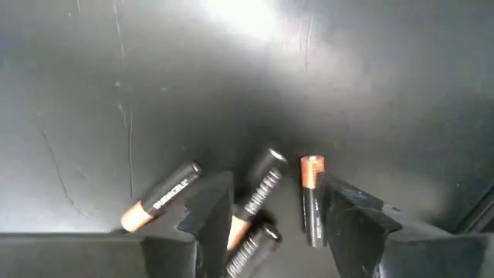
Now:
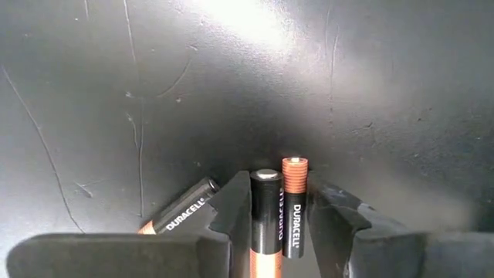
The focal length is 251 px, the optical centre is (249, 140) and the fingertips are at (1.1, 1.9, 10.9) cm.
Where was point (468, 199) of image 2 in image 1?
[441, 184]
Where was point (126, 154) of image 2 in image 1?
[118, 140]
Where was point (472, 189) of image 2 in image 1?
[443, 174]
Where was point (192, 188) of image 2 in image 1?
[176, 171]
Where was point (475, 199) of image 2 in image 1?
[447, 184]
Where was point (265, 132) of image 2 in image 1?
[247, 118]
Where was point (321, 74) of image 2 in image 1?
[296, 65]
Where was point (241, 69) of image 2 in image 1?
[223, 60]
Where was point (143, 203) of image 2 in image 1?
[133, 183]
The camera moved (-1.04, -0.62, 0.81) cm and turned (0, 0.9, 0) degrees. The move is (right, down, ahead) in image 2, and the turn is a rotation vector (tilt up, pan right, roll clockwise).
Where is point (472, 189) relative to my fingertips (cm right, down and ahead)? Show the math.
In image 1: (443, 174)
Lens distortion: small
Corrected for the turn = (443, 174) rotated by (0, -0.9, 0) degrees = (437, 174)
Parallax in x = 437 - 472 = -35 px
Pixels from centre = 437 - 249 = 188 px
Depth = (focal length * move right - pixels from centre * move ahead) / parallax = (251 * (-1.04) - 188 * 0.81) / (-35) = (-261.04 - 152.28) / (-35) = -413.32 / (-35) = 11.8 cm
Right of the camera ≈ 10.6 cm
Down from the camera ≈ 2.4 cm
Offset = (right, down, depth) - fingertips = (10.6, 2.4, 11.8) - (1.1, 1.9, 10.9) = (9.5, 0.5, 0.9) cm
Between the fingers? no
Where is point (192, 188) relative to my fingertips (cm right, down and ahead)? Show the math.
In image 1: (176, 171)
Lens distortion: small
Corrected for the turn = (176, 171) rotated by (0, -0.9, 0) degrees = (172, 171)
Parallax in x = 172 - 192 = -20 px
Pixels from centre = 172 - 249 = -77 px
Depth = (focal length * move right - pixels from centre * move ahead) / parallax = (251 * (-1.04) - (-77) * 0.81) / (-20) = (-261.04 - (-62.37)) / (-20) = -198.67 / (-20) = 9.9 cm
Right of the camera = (x - centre x) * depth / focal length = (192 - 249) * 9.9 / 251 = -2.2 cm
Down from the camera = (y - centre y) * depth / focal length = (188 - 140) * 9.9 / 251 = 1.9 cm
Offset = (right, down, depth) - fingertips = (-2.2, 1.9, 9.9) - (1.1, 1.9, 10.9) = (-3.3, 0.0, -1.0) cm
Between the fingers? maybe
